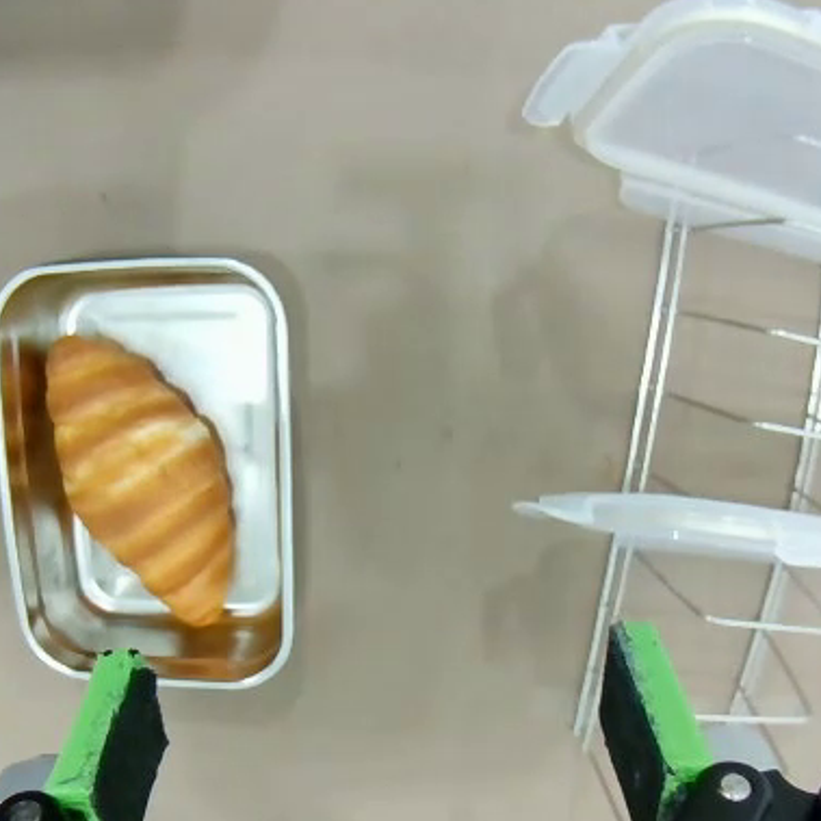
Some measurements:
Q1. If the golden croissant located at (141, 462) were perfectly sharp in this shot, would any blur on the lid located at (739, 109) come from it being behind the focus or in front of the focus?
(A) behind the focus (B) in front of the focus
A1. B

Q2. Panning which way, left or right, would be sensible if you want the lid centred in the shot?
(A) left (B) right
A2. B

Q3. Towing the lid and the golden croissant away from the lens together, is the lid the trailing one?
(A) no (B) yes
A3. B

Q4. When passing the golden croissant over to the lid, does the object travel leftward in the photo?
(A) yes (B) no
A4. B

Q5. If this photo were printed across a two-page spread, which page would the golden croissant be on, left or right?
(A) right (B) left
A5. B

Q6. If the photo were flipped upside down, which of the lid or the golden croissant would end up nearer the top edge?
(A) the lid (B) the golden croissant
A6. B

